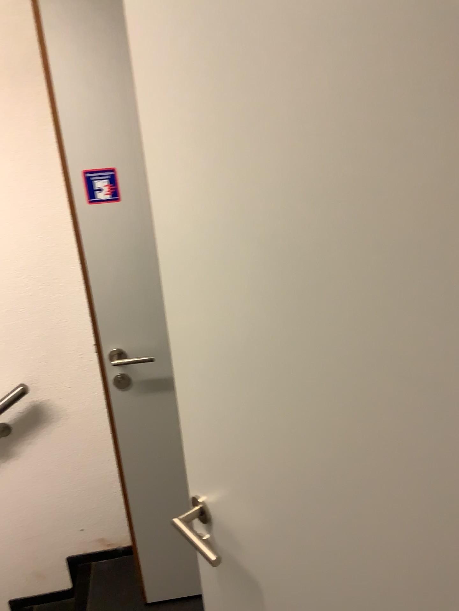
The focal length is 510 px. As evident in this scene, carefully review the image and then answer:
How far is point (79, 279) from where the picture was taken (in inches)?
67.4

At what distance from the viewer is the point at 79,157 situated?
1.36m

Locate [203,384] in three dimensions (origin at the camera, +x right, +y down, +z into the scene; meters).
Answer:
(-0.04, 0.13, 0.77)

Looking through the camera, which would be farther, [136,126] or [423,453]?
[136,126]

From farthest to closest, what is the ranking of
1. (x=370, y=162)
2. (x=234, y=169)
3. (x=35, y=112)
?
(x=35, y=112) > (x=234, y=169) > (x=370, y=162)

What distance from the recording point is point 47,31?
4.13ft

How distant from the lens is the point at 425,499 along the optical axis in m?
0.50

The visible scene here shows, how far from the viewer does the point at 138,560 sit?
71.9 inches

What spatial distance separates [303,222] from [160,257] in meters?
0.30

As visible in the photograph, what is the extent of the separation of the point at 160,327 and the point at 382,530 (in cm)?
109

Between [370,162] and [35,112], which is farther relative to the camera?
[35,112]

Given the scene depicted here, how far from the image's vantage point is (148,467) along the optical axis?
5.58 feet

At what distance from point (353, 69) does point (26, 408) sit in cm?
175

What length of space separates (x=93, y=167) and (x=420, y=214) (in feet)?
3.69

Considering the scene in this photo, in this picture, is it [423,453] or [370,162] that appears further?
[423,453]

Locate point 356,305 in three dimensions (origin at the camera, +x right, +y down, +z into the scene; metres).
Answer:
(0.13, 0.01, 0.50)

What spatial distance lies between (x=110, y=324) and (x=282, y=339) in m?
1.02

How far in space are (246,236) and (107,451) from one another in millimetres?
1584

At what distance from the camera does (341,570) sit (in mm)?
625

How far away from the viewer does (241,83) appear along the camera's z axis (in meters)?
0.55

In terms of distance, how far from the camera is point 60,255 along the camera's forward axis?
5.58 feet

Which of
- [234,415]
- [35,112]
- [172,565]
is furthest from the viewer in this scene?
[172,565]

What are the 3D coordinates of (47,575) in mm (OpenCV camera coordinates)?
(-743, 1139, 2092)
